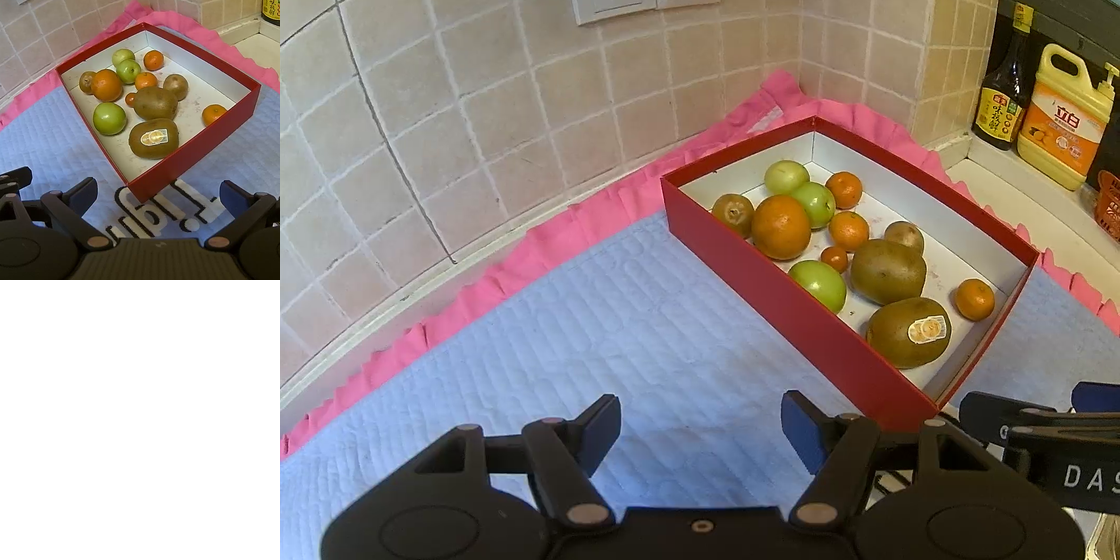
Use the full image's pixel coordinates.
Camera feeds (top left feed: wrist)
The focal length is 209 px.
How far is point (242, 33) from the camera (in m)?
0.478
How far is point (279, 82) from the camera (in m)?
0.323
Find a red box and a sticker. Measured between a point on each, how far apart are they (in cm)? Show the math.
Red box: at (186, 159), depth ≈ 24.8 cm
Sticker: at (154, 138), depth ≈ 25.2 cm
Difference in the image plane ≈ 4.7 cm
Depth difference = 25.2 - 24.8 = 0.4 cm
Straight-line distance = √(difference in the image plane² + depth difference²) = √(4.7² + 0.4²) = 4.7 cm
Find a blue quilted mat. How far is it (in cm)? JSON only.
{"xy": [48, 135], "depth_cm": 33.9}
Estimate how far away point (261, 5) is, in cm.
46.1
